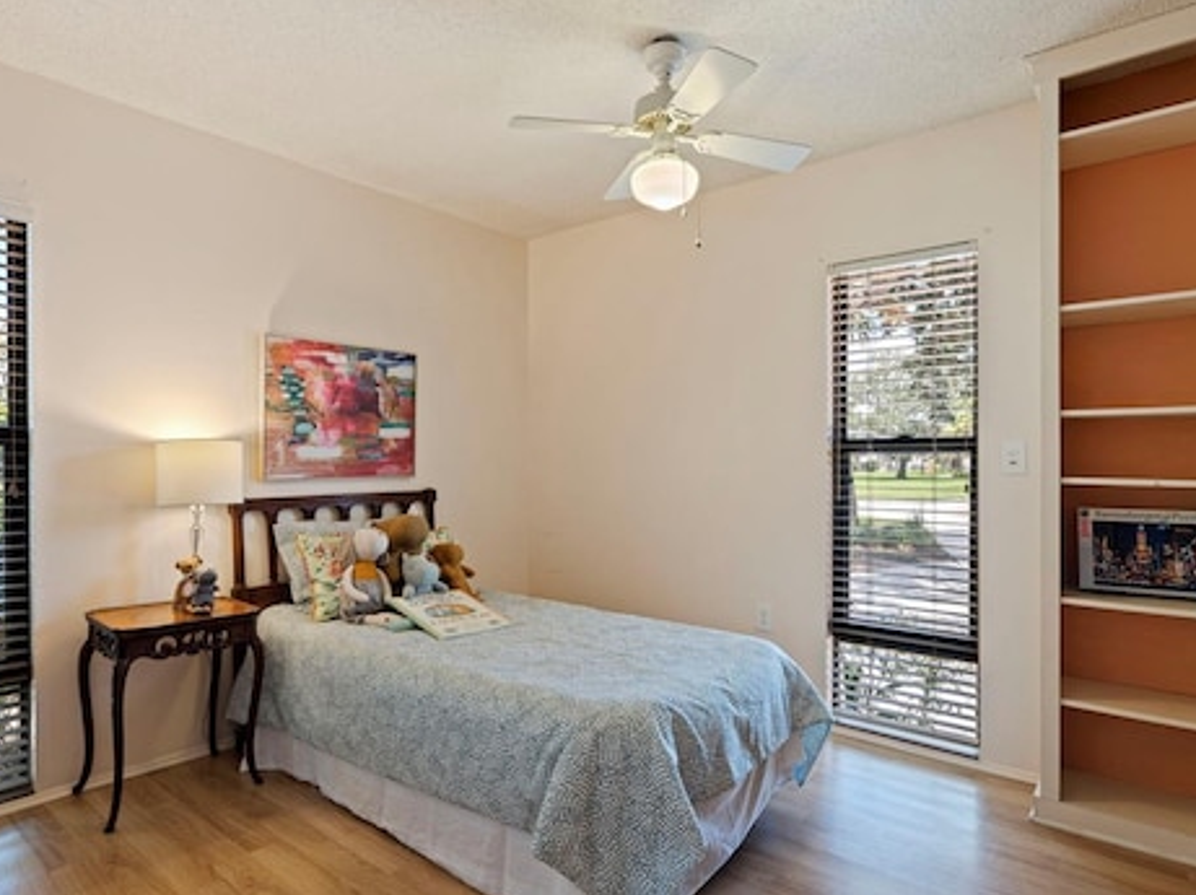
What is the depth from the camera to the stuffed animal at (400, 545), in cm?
332.9
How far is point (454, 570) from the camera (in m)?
3.461
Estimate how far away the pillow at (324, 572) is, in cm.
319.7
